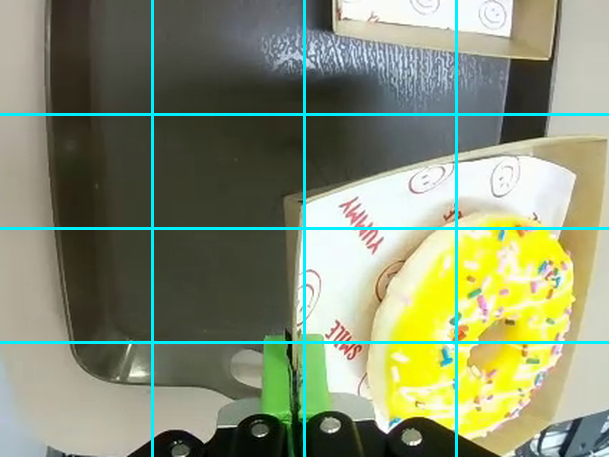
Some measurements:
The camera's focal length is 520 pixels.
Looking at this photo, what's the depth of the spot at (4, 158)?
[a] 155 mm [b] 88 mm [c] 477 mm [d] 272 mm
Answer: [d]
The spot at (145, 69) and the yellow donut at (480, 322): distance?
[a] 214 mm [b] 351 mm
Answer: [a]
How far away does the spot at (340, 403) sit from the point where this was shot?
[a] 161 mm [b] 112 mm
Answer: [b]
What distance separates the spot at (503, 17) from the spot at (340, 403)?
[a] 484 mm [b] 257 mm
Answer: [b]
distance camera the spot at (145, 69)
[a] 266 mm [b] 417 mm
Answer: [a]
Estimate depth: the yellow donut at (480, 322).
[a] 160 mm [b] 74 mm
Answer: [a]
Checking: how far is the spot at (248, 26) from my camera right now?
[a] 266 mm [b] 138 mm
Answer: [a]
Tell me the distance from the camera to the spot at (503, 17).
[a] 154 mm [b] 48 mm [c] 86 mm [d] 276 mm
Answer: [d]
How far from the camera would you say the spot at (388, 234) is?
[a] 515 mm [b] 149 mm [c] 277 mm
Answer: [b]
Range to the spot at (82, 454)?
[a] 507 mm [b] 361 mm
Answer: [b]
